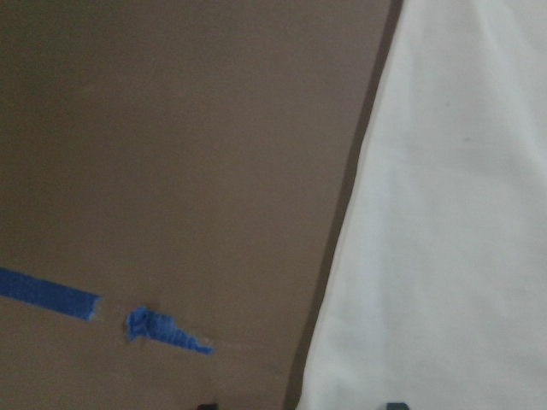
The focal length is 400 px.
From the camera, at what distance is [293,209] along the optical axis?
15.1cm

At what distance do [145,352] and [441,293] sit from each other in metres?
0.115

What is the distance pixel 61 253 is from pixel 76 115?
2.07 inches

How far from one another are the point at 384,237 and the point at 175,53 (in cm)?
10.6

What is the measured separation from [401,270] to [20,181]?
14.9 cm

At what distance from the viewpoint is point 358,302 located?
0.151 meters

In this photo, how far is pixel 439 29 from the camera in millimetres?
152

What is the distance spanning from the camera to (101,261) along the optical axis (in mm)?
151

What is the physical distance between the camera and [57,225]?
0.495 ft

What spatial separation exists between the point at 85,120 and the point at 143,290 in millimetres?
69

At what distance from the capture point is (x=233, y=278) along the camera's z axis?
15.1cm

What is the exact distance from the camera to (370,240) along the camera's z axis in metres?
0.152

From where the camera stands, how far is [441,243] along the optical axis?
152 mm

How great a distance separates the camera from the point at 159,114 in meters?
0.151

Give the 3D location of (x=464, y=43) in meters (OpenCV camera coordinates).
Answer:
(0.073, -0.063, 0.152)

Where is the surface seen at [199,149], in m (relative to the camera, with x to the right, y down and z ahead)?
(-0.028, -0.022, 0.151)

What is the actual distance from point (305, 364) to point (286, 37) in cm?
12.5

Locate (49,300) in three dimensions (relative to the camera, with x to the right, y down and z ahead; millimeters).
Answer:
(-85, 35, 151)
